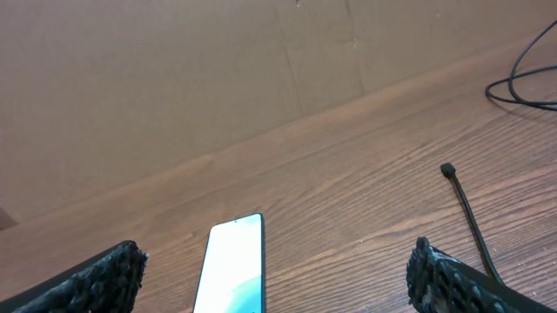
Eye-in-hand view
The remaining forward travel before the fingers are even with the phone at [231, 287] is 13.4 cm.
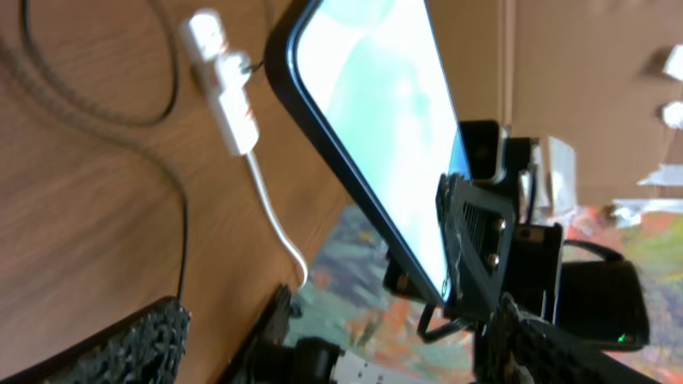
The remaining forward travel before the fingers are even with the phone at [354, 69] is 2.4 cm.
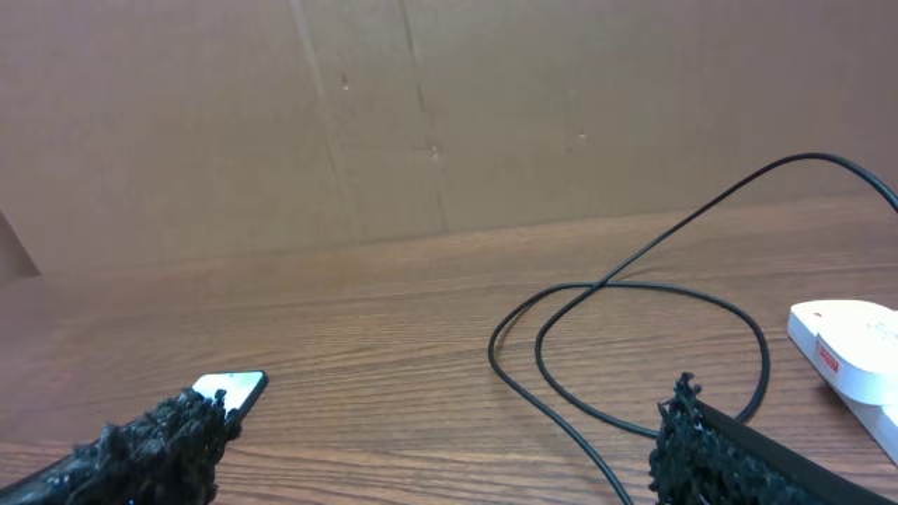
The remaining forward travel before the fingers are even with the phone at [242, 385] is 25.9 cm.
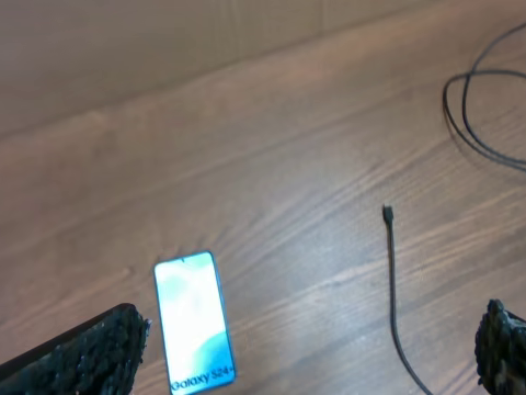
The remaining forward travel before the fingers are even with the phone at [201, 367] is 21.3 cm.
